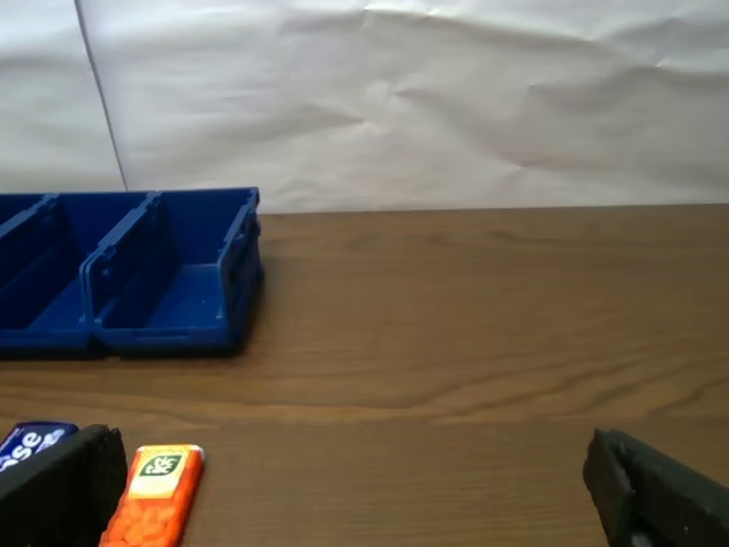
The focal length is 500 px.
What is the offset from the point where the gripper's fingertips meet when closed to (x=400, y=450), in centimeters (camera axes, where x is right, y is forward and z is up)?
(2.2, 20.1, -7.6)

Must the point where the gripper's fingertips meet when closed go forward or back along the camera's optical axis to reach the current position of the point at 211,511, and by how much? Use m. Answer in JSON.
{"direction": "forward", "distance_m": 0.167}

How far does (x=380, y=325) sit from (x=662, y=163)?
432 mm

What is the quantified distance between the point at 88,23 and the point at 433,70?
368mm

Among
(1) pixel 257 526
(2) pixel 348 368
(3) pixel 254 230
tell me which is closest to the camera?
(1) pixel 257 526

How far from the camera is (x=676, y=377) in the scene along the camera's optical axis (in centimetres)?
35.4

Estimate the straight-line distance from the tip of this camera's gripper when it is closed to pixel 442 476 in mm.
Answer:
209

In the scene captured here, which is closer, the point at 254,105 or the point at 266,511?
the point at 266,511

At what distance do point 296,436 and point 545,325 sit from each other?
22.4 centimetres

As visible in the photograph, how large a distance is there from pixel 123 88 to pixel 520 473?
1.793 feet

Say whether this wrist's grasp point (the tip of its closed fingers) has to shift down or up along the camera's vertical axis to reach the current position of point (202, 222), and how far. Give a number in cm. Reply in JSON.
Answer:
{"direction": "up", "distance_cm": 8.0}

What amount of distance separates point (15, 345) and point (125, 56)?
336mm

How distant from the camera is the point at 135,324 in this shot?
0.395 metres

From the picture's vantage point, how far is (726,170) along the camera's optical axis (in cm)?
60.8

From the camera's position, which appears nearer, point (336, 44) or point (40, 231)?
point (40, 231)

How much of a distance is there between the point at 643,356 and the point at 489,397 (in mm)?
132

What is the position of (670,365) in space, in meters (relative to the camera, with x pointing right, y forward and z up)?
(0.226, 0.366, -0.068)

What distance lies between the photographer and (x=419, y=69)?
54.1cm

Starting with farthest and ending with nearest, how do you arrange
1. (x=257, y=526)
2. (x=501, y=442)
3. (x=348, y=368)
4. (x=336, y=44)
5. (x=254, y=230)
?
(x=336, y=44)
(x=254, y=230)
(x=348, y=368)
(x=501, y=442)
(x=257, y=526)

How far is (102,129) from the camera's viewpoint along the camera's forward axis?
0.569 meters

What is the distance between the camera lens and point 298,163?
59.0 cm

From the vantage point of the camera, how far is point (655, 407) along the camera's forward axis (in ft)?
1.081

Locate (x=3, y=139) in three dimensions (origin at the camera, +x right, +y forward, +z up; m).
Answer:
(-0.422, 0.575, 0.157)

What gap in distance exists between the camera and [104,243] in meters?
0.358

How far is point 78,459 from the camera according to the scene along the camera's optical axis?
0.266ft

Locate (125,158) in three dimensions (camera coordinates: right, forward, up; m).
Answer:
(-0.283, 0.585, 0.135)
